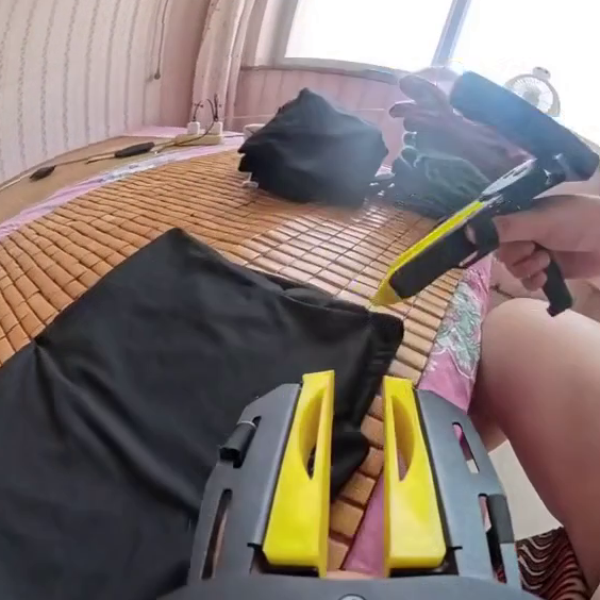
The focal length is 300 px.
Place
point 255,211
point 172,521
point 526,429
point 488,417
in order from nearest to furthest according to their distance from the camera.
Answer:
point 172,521 → point 526,429 → point 488,417 → point 255,211

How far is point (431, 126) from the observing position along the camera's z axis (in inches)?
26.15

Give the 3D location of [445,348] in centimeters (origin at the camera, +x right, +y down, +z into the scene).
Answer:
(17.9, 5.5, 34.0)

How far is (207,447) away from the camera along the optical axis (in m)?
0.21

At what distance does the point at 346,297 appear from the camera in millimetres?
392

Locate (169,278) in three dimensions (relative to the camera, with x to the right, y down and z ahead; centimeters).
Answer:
(-17.1, -3.4, 38.7)

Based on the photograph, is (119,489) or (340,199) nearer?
(119,489)

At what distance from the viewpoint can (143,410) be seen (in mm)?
232

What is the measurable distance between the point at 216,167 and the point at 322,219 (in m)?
0.51

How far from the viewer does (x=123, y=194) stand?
728 millimetres

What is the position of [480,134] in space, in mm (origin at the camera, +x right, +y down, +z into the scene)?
(393, -422, 590)

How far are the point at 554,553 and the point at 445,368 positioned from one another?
24.3 centimetres

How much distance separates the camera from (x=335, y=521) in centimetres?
17.1

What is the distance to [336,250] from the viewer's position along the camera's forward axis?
49.6 centimetres

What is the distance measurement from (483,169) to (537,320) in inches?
17.90

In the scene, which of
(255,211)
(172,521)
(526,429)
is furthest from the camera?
(255,211)

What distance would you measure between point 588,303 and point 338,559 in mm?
2004

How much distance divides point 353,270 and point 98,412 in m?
0.37

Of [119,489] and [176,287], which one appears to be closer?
[119,489]

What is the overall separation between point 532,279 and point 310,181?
20.69 inches

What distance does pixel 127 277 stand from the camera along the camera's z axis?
38.1 cm

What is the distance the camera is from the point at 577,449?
6.89 inches

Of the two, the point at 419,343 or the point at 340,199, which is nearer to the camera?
the point at 419,343
